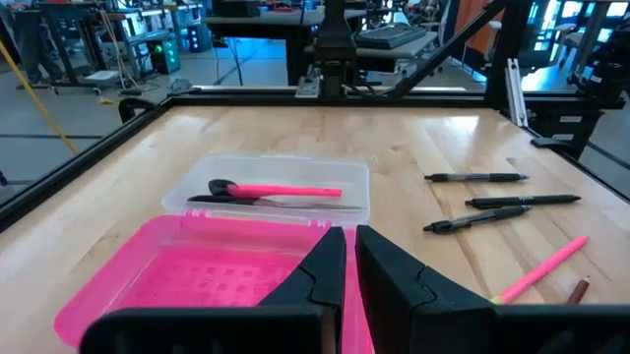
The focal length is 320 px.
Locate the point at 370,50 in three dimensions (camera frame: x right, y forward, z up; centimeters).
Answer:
(16.7, 100.4, 41.0)

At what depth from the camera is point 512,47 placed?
64.2 cm

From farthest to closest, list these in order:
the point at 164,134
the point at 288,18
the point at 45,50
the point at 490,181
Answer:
the point at 45,50 → the point at 288,18 → the point at 164,134 → the point at 490,181

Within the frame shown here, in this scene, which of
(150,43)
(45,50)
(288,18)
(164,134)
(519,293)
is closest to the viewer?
(519,293)

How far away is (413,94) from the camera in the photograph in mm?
739

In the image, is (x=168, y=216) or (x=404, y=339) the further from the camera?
(x=168, y=216)

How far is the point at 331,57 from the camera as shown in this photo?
0.670 m

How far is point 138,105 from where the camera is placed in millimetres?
650

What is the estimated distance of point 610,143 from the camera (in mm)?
2570

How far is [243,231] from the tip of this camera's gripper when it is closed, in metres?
0.215

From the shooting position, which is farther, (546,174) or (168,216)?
(546,174)

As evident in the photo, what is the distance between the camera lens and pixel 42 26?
343.0cm

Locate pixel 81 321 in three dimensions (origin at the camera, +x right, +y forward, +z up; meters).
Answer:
(-0.176, 0.235, -0.105)

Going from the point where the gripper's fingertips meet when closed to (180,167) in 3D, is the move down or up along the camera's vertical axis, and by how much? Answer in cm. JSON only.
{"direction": "up", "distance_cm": 3.8}

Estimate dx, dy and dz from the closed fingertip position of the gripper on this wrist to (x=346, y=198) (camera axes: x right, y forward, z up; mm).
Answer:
(26, 281, -3)

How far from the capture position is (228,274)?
288 mm

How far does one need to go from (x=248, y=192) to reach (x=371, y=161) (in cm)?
20.2

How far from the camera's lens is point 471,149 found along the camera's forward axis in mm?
517

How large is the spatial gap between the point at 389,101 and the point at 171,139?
45.4cm

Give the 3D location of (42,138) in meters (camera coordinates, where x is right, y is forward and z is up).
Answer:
(-2.288, 2.624, 0.353)

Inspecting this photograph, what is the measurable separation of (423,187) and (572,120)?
54.4 cm

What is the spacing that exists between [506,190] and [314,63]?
0.465 m

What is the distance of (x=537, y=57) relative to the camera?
3.332 meters

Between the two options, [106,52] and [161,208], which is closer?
[161,208]

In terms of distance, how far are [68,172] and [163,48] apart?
4.294 metres

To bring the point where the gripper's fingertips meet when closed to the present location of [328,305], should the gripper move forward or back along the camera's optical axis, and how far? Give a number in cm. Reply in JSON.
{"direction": "back", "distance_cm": 5.2}

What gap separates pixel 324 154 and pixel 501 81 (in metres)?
0.450
